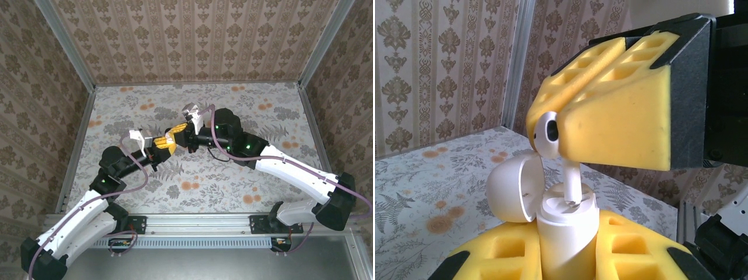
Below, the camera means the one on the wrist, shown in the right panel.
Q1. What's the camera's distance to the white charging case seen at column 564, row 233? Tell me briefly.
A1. Close to 3 in.

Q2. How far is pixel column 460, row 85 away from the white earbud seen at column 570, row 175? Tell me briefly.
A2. Roughly 30 in in a straight line.

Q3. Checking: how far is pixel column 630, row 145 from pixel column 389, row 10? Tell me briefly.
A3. It comes to 26 in.

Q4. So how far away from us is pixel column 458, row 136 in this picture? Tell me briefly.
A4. Pixel column 458, row 136 sits about 31 in away.

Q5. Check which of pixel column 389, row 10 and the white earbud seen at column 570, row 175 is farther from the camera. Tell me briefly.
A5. Pixel column 389, row 10 is further away.

